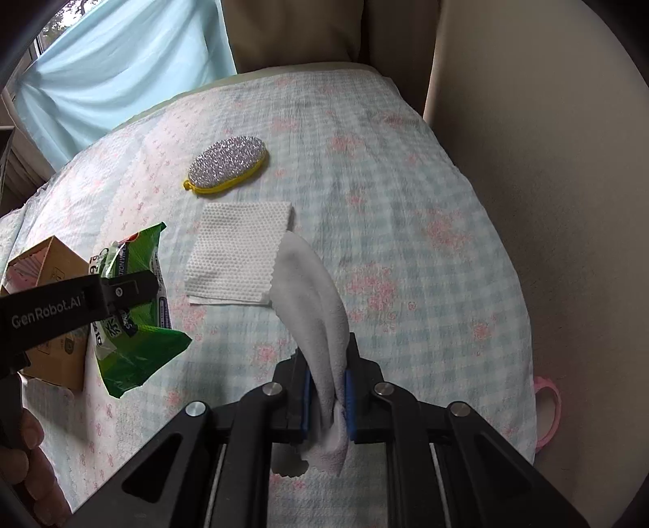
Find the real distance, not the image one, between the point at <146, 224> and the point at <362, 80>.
As the crow flies, the point at <146, 224> to the point at <362, 80> is 47 centimeters.
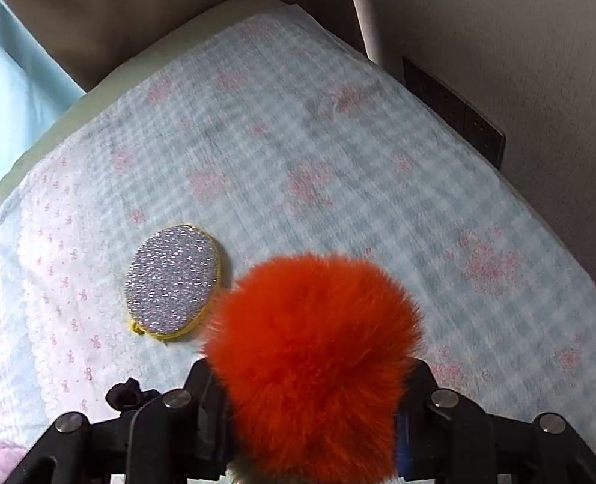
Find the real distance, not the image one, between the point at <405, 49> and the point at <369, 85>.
As the crow flies, the point at <405, 49> to the point at <369, 85> is 31 centimeters.
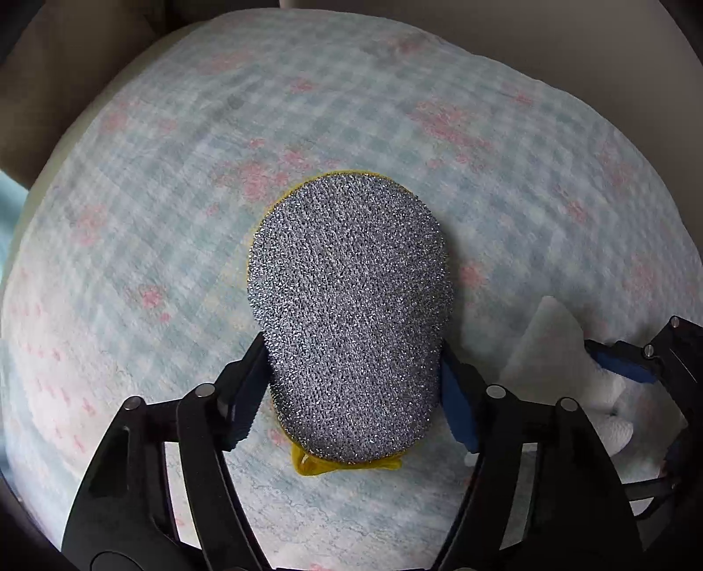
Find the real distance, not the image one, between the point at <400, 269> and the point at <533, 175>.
As the crow flies, the point at <400, 269> to the point at <533, 175> is 11 centimeters.
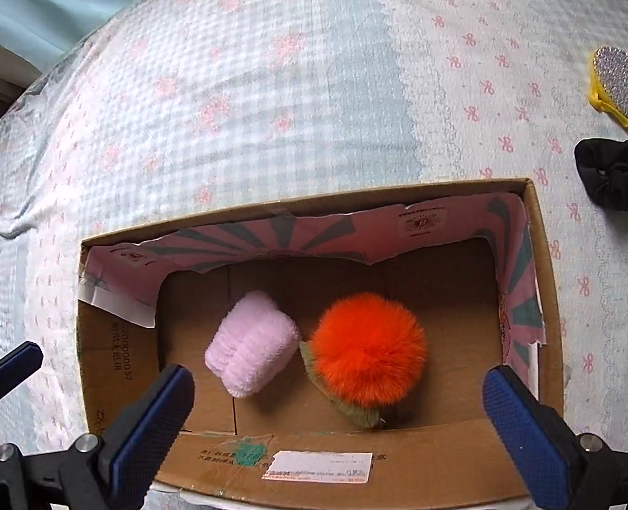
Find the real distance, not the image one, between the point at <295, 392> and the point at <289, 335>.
As the crow flies, the point at <295, 392> to the point at <289, 335> is 6 centimeters.
